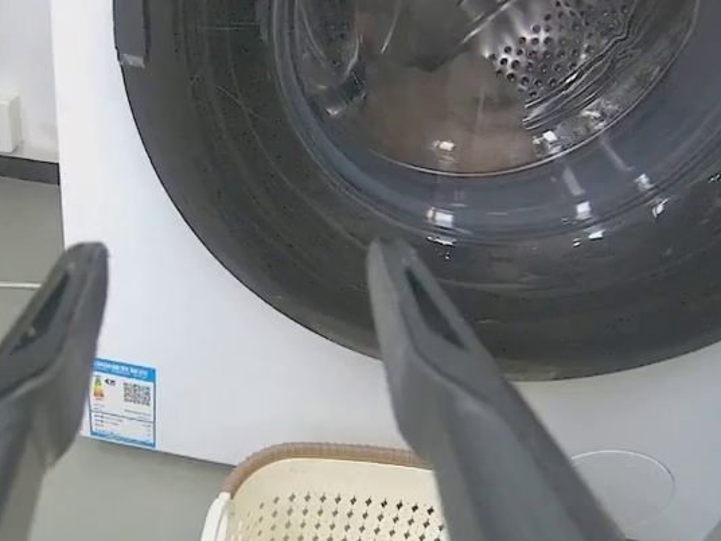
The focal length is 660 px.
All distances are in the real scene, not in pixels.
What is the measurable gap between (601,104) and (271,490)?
0.382m

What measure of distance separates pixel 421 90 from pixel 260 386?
0.955 ft

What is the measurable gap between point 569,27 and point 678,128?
10.3 centimetres

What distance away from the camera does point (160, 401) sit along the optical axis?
1.998 feet

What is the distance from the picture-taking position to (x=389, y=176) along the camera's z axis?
518mm

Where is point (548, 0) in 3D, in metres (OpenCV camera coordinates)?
(0.122, -0.177, 0.444)

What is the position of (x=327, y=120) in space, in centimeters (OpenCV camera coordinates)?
(-2.4, -11.0, 48.3)

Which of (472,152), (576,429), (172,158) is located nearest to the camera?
(172,158)

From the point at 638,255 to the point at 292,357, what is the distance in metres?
0.274

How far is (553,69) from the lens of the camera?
47.0 cm

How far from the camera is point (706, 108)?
46.5cm

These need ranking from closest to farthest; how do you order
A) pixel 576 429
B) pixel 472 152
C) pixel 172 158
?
pixel 172 158 < pixel 472 152 < pixel 576 429

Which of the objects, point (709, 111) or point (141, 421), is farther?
point (141, 421)

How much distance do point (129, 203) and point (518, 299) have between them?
29.4 cm

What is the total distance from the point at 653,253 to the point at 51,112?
0.953 metres

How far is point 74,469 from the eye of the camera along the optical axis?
643mm

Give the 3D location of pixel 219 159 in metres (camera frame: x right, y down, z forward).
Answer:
(-0.095, -0.075, 0.437)

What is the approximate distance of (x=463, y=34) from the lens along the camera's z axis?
1.508ft

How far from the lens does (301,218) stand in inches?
18.39

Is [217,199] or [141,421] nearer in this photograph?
[217,199]

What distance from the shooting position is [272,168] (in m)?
0.453

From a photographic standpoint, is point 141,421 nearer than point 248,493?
No

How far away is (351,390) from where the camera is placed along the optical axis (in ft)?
1.929
